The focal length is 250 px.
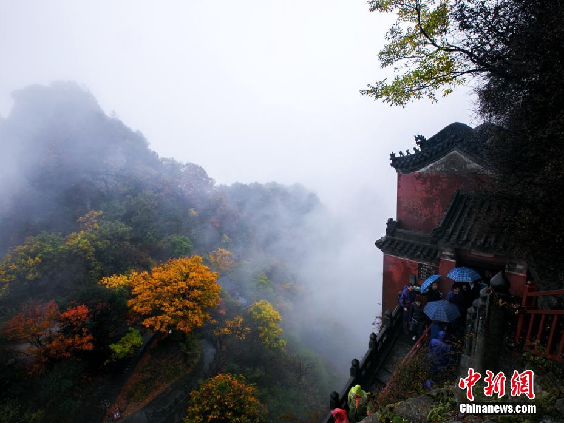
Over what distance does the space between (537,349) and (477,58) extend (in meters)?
6.21

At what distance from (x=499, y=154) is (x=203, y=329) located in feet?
70.0

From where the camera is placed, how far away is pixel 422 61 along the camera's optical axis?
6330 mm

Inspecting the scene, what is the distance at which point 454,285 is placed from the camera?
769 cm

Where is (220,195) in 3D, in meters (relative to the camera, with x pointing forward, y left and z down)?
(37.42, 9.08, -2.40)

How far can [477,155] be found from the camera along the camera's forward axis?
8.36 meters

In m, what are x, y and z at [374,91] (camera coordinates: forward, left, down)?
(6.87, -2.49, -3.25)

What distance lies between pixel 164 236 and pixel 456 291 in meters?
26.2

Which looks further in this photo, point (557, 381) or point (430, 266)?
point (430, 266)

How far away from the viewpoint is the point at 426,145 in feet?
33.1

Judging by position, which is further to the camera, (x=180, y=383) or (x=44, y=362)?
(x=180, y=383)

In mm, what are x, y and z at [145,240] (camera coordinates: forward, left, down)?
(24753, 13370, 2865)

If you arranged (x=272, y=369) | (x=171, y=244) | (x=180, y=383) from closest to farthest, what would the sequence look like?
(x=180, y=383) < (x=272, y=369) < (x=171, y=244)

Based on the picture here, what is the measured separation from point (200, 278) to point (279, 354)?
11.1 m

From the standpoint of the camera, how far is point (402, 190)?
10.7m

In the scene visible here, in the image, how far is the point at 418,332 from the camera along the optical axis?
8.24 metres

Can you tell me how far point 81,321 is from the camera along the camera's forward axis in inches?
511

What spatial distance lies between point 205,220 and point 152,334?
19164 mm

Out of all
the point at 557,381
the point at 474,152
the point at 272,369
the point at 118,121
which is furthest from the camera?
the point at 118,121

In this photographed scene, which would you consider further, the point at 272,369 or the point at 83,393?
the point at 272,369

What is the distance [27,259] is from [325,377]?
2494 cm

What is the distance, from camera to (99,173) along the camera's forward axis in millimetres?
30304

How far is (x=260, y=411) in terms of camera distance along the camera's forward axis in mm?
13928
